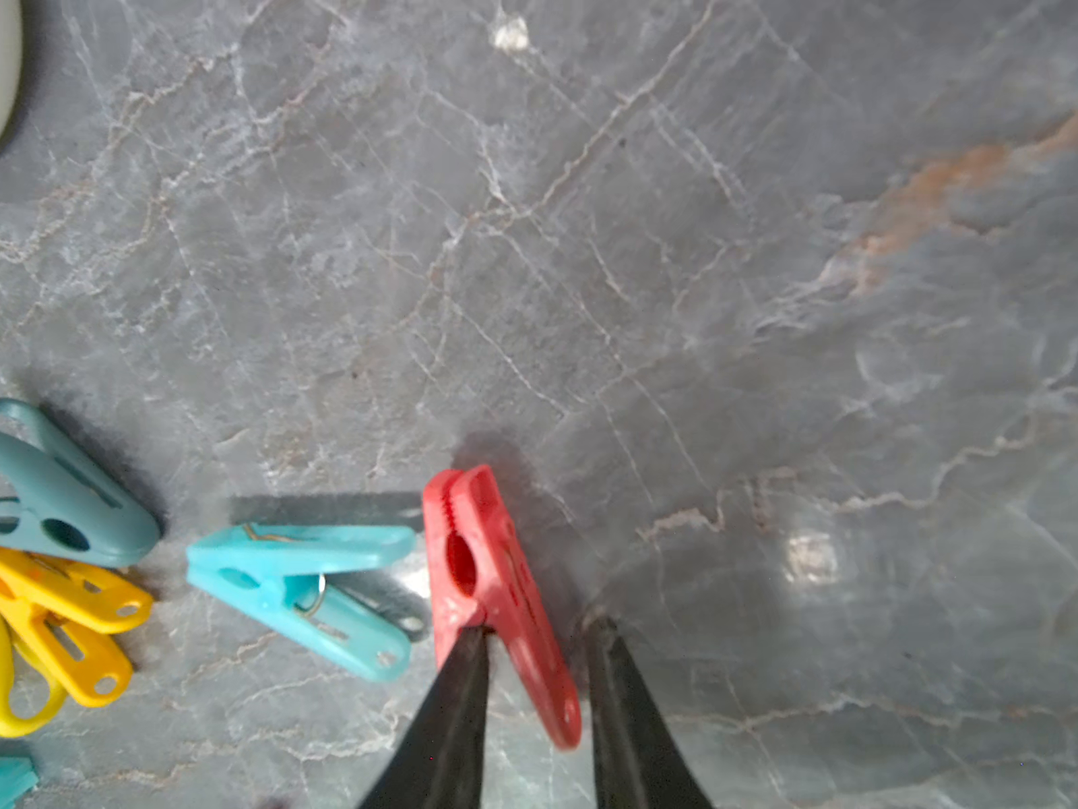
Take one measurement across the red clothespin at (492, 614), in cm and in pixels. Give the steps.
Actual size ≈ 2.2 cm
Edges: (434, 637), (540, 597)
Size in pixels = √((540 − 434)² + (637 − 597)²) = 113 px
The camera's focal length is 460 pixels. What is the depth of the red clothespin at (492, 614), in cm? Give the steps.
Distance = focal length × actual size ÷ size in pixels = 460 × 2.2 ÷ 113 = 9.0 cm
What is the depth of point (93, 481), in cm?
11.8
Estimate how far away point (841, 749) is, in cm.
8.5
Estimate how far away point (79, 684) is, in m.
0.124
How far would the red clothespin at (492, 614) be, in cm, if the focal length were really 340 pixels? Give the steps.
Distance = focal length × actual size ÷ size in pixels = 340 × 2.2 ÷ 113 = 6.6 cm
